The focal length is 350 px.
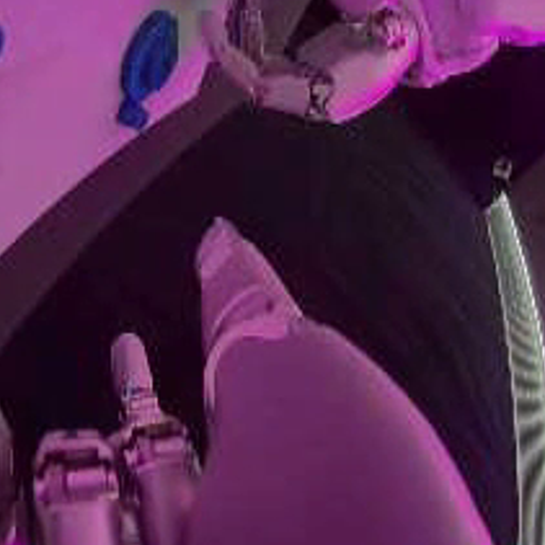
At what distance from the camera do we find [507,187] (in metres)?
2.701

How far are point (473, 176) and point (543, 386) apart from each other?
1725mm

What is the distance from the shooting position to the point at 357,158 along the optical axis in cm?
166.6

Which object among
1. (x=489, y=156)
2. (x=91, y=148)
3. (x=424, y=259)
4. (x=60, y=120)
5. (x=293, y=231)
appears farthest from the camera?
(x=489, y=156)

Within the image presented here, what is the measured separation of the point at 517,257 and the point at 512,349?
671mm

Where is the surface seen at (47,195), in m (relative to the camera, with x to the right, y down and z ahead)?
(-0.164, -0.056, 0.230)

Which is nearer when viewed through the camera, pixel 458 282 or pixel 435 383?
pixel 435 383

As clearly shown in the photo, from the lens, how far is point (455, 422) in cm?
120.0

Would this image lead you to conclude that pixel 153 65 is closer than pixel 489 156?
Yes

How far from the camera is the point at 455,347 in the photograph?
56.26 inches

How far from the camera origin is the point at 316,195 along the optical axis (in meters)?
1.314

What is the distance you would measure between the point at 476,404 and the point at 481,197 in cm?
200.6

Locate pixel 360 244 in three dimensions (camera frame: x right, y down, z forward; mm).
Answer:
(330, -94, 1326)

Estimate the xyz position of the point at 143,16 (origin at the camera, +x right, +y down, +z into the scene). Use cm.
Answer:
(-8.5, -15.2, 22.6)

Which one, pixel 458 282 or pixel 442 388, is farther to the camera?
pixel 458 282

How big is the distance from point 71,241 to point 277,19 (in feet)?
1.487

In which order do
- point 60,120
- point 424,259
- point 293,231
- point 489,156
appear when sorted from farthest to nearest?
point 489,156 → point 424,259 → point 293,231 → point 60,120

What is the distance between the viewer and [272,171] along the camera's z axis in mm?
1234

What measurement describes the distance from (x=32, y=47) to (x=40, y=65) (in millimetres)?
15

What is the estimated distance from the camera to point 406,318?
128.9cm

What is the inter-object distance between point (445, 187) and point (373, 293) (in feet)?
4.885

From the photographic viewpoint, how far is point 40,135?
0.615 ft

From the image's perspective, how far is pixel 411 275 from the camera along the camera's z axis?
57.31 inches
